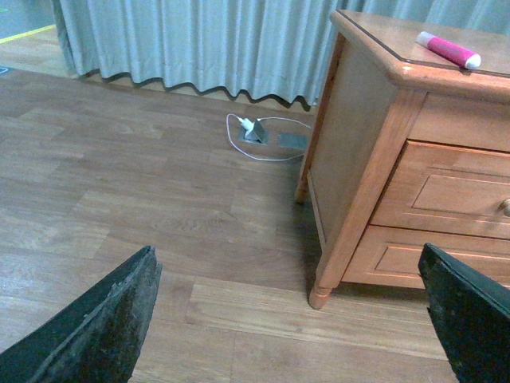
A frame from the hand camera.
**Suppose the right side of the image were blacked out. Would the pink marker at pixel (464,57) be hidden?**
yes

**To set a sponge in the opposite half of the image from the drawer at pixel (447,189), should the robot put it in the right or left half?**
left

**If the image were flipped top to bottom before planning, on which side, left or right, would the pink marker at pixel (464,57) appear?**
right

